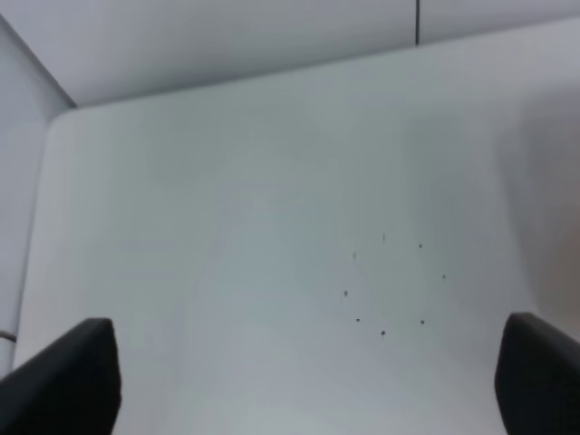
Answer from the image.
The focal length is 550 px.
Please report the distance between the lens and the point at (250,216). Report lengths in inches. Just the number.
19.5
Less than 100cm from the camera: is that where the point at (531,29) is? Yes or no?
Yes
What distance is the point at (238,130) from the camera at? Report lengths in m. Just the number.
0.551
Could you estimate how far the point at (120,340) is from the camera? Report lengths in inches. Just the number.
18.0
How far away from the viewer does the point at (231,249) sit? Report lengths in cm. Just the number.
48.2
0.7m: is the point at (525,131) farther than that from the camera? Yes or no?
No
